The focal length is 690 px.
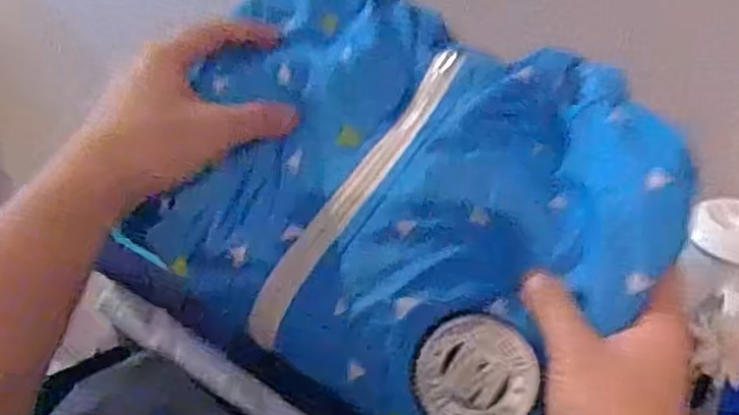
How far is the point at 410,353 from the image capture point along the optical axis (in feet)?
1.027

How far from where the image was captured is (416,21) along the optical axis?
0.399 m

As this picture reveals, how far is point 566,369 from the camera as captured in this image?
0.292 metres

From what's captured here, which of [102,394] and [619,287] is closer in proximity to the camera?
[619,287]

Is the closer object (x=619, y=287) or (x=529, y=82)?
(x=619, y=287)

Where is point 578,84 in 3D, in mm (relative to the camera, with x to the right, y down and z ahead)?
(110, -64, 356)

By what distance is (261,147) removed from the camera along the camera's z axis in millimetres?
370

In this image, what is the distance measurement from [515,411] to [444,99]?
0.161 meters

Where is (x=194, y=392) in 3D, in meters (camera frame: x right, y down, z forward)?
(-0.101, 0.108, 0.407)

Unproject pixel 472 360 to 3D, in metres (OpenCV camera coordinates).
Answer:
(0.047, 0.069, 0.311)

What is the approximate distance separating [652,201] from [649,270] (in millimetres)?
31

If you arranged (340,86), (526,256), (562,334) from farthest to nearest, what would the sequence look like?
(340,86) → (526,256) → (562,334)

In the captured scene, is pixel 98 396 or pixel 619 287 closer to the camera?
pixel 619 287

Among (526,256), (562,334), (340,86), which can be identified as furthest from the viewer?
(340,86)

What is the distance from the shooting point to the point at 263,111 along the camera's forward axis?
371 mm

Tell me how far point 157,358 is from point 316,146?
6.67 inches

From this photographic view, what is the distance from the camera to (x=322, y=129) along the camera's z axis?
1.230 ft

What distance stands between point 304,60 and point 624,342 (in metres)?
0.223

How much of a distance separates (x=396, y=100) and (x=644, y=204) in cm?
14.0

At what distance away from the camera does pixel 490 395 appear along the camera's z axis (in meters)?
0.305

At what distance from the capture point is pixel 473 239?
0.337 m

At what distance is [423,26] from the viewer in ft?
1.303

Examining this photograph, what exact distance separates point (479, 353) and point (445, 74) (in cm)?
14.8
